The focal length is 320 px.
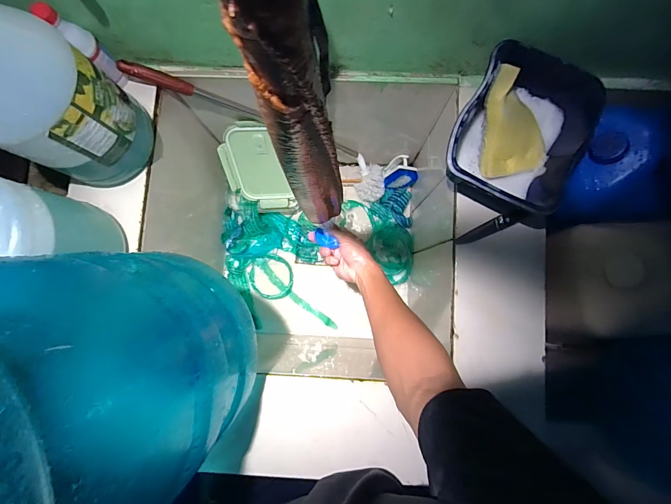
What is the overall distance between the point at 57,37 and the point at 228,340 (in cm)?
37.4

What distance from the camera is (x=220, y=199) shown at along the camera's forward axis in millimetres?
810

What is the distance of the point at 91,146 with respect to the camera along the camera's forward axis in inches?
16.07

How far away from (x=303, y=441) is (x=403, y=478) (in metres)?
0.151

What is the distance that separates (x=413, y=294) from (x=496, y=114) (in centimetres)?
48.8

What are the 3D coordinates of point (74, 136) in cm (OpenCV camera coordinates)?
(-30.8, -13.6, 38.1)

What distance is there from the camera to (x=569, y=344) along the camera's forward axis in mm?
806

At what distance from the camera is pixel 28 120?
340 millimetres

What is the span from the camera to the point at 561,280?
0.508 meters

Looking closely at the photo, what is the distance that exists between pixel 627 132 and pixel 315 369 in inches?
29.79

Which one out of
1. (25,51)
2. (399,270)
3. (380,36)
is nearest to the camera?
(25,51)

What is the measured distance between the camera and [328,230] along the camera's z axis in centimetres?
60.0

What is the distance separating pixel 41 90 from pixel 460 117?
0.475 m

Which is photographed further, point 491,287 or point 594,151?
point 491,287

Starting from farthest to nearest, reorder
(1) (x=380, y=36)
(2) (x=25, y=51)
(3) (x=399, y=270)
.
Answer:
(3) (x=399, y=270)
(1) (x=380, y=36)
(2) (x=25, y=51)

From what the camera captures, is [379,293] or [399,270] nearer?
[379,293]

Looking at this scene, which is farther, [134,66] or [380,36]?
[134,66]

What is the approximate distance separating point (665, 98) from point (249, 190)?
80.4 cm

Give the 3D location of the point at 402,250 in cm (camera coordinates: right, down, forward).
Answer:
(17.2, -0.3, 82.9)

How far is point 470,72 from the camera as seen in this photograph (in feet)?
1.671

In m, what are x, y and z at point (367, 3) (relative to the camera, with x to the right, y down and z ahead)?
(0.040, -0.311, 0.405)

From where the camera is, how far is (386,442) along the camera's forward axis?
466 millimetres

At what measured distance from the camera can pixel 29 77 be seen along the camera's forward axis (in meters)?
0.324
